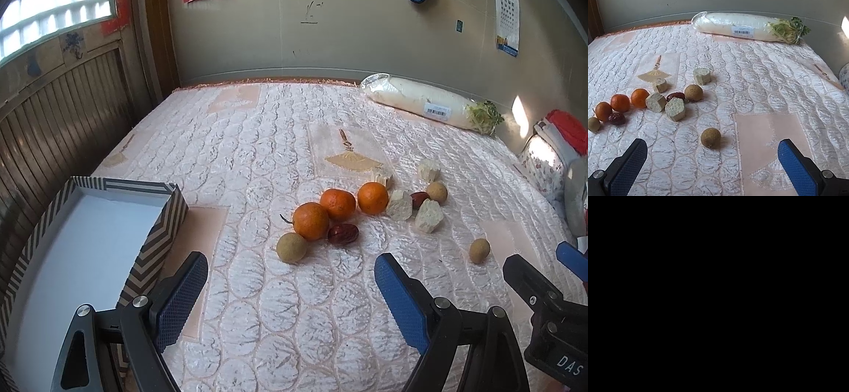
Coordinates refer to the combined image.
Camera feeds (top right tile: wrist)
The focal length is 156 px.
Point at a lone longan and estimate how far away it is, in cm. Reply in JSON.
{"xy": [711, 137], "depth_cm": 18.0}
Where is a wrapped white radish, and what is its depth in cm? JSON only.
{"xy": [744, 30], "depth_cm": 38.6}
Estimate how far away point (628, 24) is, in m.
0.711
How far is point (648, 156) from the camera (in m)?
0.181
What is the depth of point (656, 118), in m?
0.228
